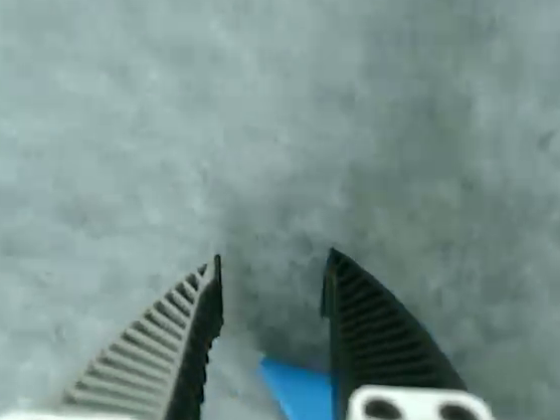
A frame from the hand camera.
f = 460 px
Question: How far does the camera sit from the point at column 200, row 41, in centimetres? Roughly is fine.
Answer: 14 centimetres

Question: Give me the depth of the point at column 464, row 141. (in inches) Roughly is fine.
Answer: 5 inches

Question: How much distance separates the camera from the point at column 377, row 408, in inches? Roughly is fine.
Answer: 3 inches

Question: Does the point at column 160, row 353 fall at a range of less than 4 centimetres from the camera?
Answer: No

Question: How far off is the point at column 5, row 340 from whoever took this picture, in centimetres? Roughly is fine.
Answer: 14 centimetres

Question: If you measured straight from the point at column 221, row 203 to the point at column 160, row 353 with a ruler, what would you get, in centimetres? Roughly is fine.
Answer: 6 centimetres

